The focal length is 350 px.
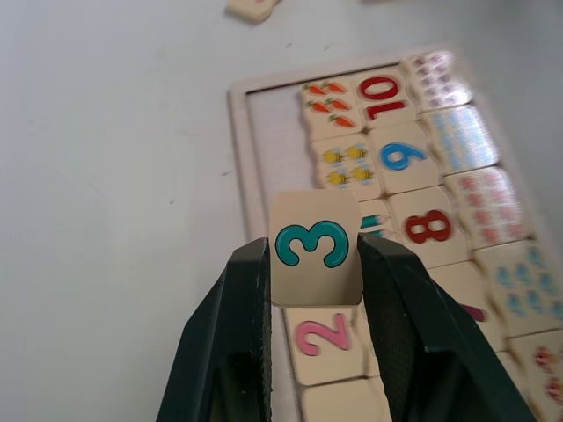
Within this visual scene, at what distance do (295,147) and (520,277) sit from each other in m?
0.12

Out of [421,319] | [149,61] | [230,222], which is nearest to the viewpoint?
[421,319]

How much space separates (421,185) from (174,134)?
5.32 inches

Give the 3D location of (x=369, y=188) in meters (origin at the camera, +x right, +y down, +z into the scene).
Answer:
(0.041, -0.011, 0.164)

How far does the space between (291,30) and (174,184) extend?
0.391 feet

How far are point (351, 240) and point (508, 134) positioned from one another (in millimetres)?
127

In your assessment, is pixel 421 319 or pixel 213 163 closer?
pixel 421 319

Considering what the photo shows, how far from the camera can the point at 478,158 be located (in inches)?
6.44

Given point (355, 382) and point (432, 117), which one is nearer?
point (355, 382)

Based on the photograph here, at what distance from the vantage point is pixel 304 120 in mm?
183

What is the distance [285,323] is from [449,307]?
0.307 ft

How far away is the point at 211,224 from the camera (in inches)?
6.80

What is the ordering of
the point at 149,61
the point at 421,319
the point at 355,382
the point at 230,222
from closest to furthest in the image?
the point at 421,319 < the point at 355,382 < the point at 230,222 < the point at 149,61

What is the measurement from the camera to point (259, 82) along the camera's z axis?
19.8 cm

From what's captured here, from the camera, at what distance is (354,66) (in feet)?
0.63

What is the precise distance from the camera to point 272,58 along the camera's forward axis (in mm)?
204

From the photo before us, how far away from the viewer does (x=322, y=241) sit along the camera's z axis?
0.327ft

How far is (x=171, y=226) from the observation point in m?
0.17

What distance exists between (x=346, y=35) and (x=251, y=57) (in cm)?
5.8

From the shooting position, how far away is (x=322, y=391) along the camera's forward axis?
13.8 centimetres

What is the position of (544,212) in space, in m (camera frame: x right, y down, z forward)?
(0.119, 0.000, 0.155)

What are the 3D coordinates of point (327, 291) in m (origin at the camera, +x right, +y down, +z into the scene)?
(0.012, 0.022, 0.096)
